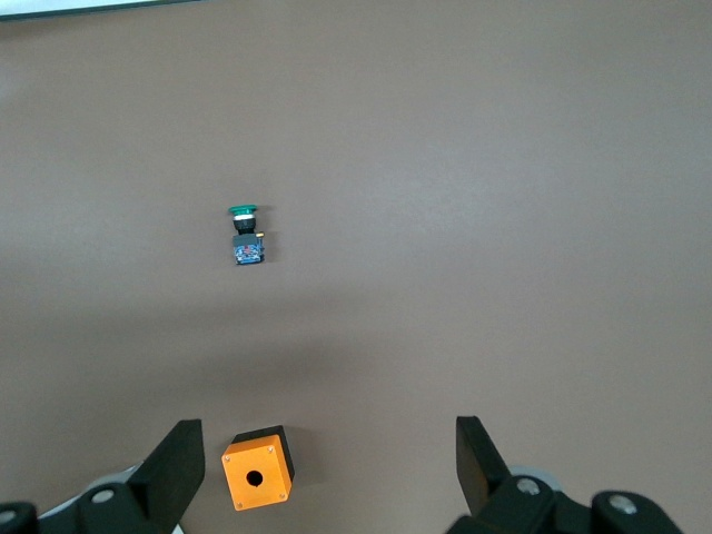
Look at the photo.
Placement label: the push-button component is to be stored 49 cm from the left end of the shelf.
Estimate how far from the lens the green-capped button at pixel (x=245, y=234) is. (in inches)
=> 22.6in
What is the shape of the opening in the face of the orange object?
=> The opening is round.
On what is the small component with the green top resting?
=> The small component with the green top is resting on a plain, greyish-beige surface.
Estimate the real-world distance between the green-capped button at pixel (x=245, y=234) and the surface at (x=276, y=87). (in inches)
=> 8.1in
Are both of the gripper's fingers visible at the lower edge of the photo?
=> Yes, both of the gripper's fingers are visible at the lower edge.
Compute the depth of the surface at (x=298, y=261) in camera coordinates. (in inches)
=> 23.8in
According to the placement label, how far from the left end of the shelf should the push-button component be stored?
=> The push-button component should be stored 49 cm from the left end of the shelf.
